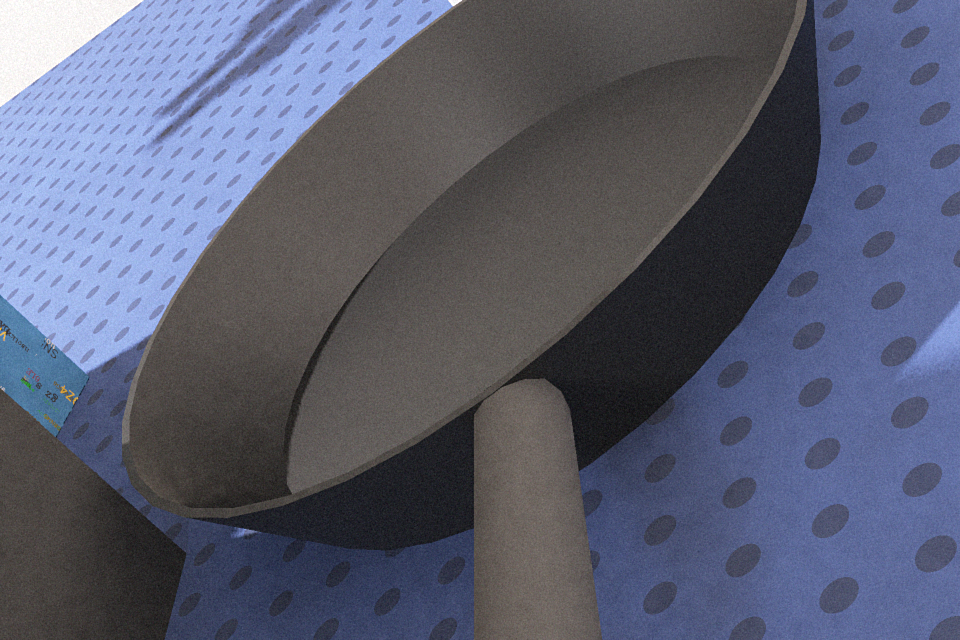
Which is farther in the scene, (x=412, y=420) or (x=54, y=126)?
(x=54, y=126)

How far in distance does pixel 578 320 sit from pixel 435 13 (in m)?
0.390

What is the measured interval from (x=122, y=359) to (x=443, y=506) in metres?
0.303

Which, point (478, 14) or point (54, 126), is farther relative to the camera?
point (54, 126)

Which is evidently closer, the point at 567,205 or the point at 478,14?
the point at 567,205

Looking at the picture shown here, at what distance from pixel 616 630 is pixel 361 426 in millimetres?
152

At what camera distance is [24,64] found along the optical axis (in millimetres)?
1202

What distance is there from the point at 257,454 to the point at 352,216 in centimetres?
10.4

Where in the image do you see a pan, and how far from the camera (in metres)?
(477, 274), 0.514 metres

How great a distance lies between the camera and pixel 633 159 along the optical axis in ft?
1.643

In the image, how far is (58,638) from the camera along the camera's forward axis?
45.0 cm

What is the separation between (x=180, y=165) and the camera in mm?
819

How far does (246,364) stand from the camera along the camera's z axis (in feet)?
1.766

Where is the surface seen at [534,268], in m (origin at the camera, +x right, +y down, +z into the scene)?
(0.016, -0.015, 0.492)

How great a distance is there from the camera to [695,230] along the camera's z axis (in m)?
0.376

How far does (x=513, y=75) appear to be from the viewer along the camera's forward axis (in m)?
0.567

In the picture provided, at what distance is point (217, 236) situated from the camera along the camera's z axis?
0.562m

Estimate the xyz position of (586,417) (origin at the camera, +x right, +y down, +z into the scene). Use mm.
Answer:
(25, 23, 394)
